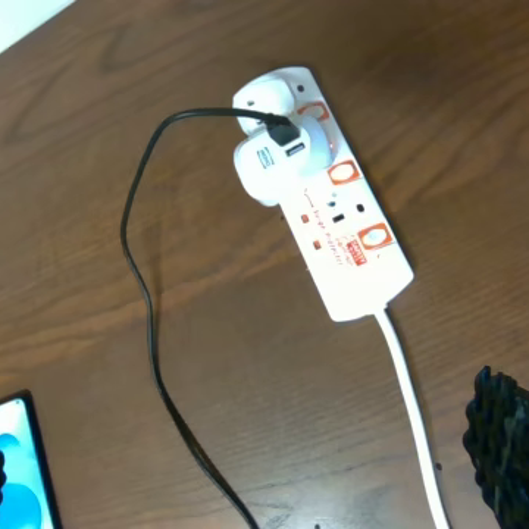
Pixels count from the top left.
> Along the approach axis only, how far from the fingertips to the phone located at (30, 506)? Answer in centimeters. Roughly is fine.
Approximately 23 centimeters.
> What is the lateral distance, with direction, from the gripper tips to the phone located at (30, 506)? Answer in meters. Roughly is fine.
0.17 meters to the left.
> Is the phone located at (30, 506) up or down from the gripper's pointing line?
Down.
